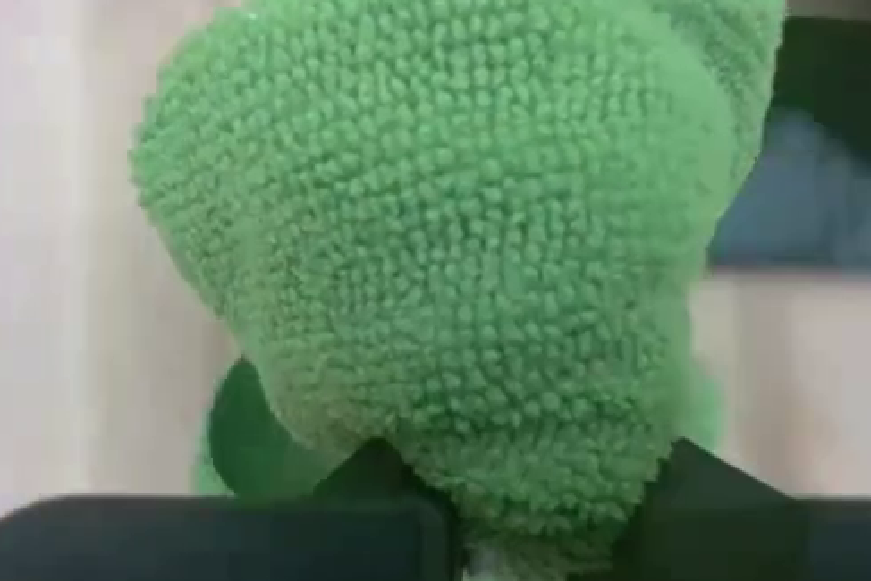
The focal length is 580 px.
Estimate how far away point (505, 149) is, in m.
0.064
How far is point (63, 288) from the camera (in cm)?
16.3
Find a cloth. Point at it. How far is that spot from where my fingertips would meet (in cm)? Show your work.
Where the fingertips would meet: pixel (501, 374), depth ≈ 10.9 cm
Cloth: pixel (478, 469), depth ≈ 6.6 cm
Forward = object depth - fingertip depth = 6.6 - 10.9 = -4.3 cm
Right of the fingertips ≈ -0.7 cm
Down from the fingertips ≈ 0.4 cm
Straight-line distance = √(forward² + right² + down²) = √((-4.3)² + (-0.7)² + 0.4²) = 4.4 cm
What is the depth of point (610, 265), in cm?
6.4
